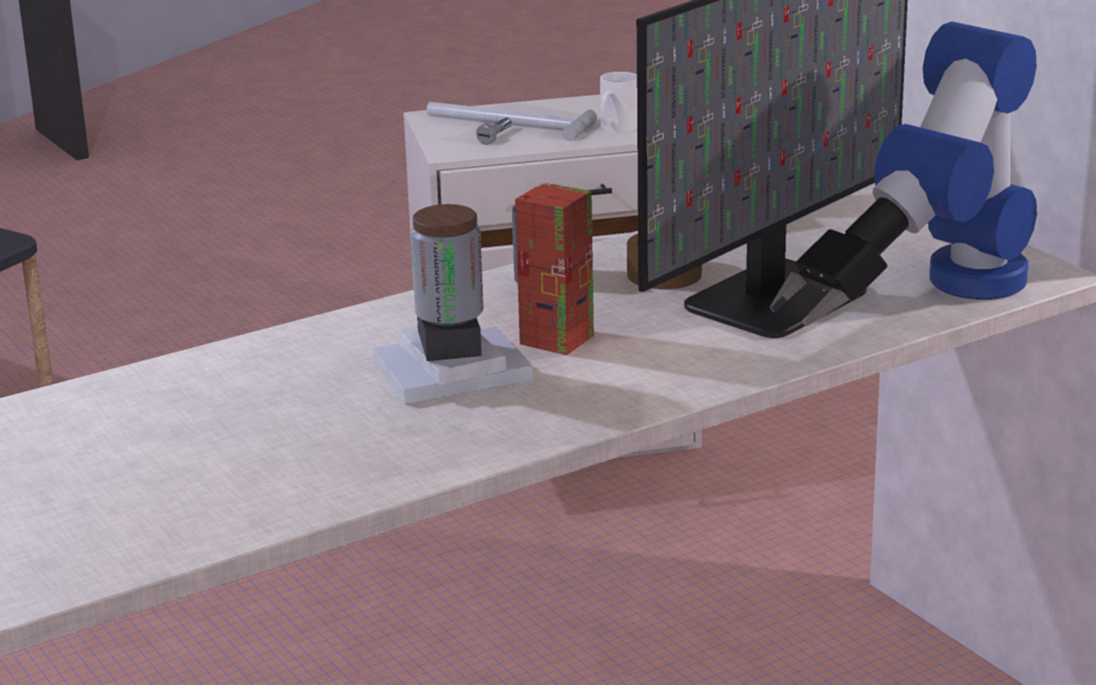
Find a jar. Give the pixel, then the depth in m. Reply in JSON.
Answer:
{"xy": [447, 265], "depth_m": 2.564}

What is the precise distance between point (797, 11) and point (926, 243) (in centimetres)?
48.4

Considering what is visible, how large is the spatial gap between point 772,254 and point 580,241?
30.5 centimetres

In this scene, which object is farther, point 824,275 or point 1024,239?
point 1024,239

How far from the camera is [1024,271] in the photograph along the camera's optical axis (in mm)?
2846

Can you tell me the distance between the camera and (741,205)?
8.947 ft

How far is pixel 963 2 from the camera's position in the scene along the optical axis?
3.11 m

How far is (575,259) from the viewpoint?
267.4 centimetres

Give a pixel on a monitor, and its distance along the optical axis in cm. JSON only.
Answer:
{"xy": [757, 138], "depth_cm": 271.2}

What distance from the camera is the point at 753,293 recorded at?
2840mm

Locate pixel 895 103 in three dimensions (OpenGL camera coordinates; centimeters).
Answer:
(48.6, 33.5, -293.6)

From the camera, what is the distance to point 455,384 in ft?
8.54

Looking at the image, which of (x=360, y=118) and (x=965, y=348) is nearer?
(x=965, y=348)

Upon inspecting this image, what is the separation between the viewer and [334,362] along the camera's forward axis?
2.70 m

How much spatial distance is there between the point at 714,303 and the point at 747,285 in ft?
0.19

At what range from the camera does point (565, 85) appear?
20.715 feet

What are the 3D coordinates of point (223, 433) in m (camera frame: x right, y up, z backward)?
(-0.392, -0.110, -2.528)

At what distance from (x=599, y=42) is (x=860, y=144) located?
152.96 inches
